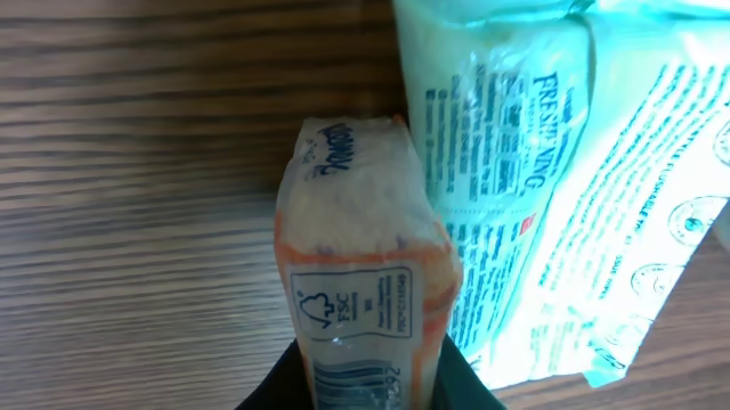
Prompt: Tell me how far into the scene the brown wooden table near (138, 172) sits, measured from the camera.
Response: ~93 mm

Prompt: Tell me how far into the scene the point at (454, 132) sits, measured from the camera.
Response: ~82 mm

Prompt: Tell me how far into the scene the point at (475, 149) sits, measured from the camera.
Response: ~84 mm

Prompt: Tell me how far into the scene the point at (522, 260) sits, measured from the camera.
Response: ~104 mm

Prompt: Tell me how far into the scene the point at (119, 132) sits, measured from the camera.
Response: ~88 mm

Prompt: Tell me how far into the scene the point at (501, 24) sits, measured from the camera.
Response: ~75 mm

